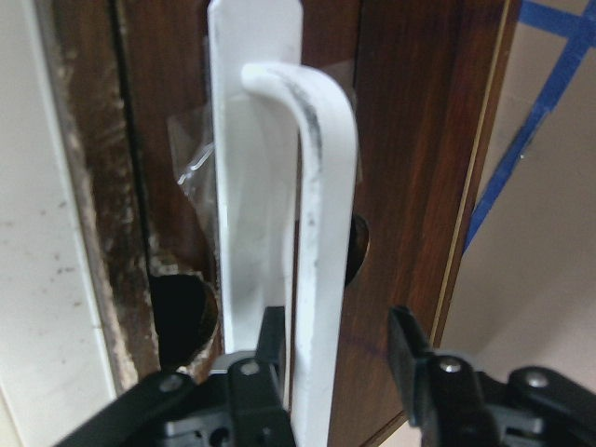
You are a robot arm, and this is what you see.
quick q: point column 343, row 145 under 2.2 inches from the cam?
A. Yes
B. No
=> B
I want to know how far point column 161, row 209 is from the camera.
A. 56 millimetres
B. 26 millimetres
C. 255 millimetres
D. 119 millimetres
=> D
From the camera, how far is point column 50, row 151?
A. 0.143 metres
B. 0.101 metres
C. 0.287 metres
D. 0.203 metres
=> B
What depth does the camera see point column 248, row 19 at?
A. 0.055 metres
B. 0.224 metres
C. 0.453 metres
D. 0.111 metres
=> D
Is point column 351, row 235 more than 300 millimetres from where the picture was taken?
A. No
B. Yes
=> A
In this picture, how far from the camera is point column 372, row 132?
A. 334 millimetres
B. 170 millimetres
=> B
